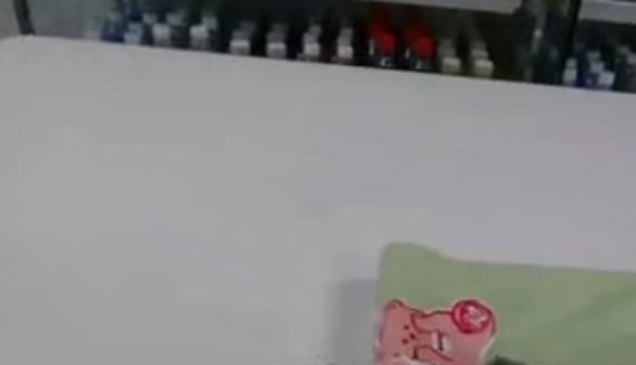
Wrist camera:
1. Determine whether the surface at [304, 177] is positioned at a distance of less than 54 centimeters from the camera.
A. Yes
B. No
A
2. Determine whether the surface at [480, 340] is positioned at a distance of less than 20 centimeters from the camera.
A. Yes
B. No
B
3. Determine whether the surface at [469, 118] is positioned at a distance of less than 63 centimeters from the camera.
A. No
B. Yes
B
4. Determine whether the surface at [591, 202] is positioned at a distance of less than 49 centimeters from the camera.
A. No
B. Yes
B
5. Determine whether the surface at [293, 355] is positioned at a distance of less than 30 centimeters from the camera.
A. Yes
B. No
A
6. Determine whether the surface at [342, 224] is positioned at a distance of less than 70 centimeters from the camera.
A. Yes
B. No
A
